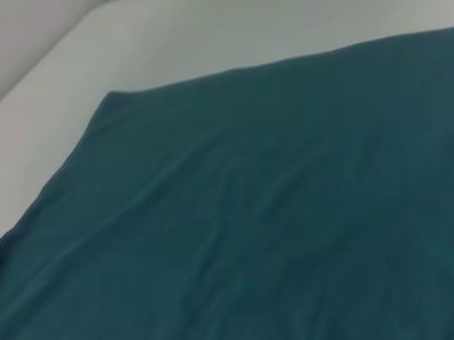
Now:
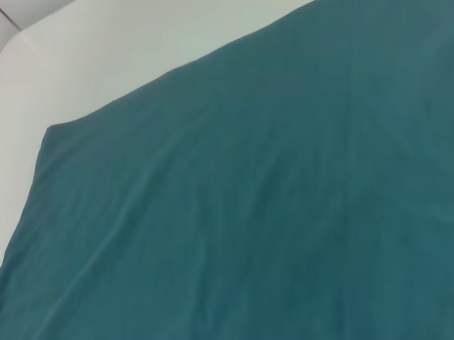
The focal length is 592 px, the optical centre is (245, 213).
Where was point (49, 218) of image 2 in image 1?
[88, 170]
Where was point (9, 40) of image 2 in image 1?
[94, 8]
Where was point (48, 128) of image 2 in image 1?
[108, 93]
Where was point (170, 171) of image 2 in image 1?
[206, 157]
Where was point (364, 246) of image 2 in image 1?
[356, 262]
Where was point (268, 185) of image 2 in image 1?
[288, 190]
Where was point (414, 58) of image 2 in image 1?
[449, 114]
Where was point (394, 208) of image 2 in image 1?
[392, 236]
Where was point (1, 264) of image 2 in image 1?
[36, 198]
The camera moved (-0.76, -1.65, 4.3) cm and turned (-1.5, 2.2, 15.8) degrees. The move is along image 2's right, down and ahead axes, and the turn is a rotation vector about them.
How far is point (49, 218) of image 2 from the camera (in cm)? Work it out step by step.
Match in image 1: (88, 170)
Lens distortion: small
Without the rotation = (88, 170) rotated by (1.5, -2.2, -15.8) degrees = (55, 202)
Parallax in y = 202 - 218 = -16 px
Pixels from centre = 202 - 213 = -11 px
Depth = (focal length * move down - pixels from centre * move ahead) / parallax = (592 * (-1.65) - (-11) * 4.3) / (-16) = (-976.8 - (-47.3)) / (-16) = -929.5 / (-16) = 58.1 cm
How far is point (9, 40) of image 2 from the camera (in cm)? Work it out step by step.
Match in image 1: (94, 8)
Lens distortion: small
Without the rotation = (94, 8) rotated by (1.5, -2.2, -15.8) degrees = (15, 41)
Parallax in x = 15 - 9 = 6 px, too small to triangulate
Estimated depth ≈ 100.1 cm
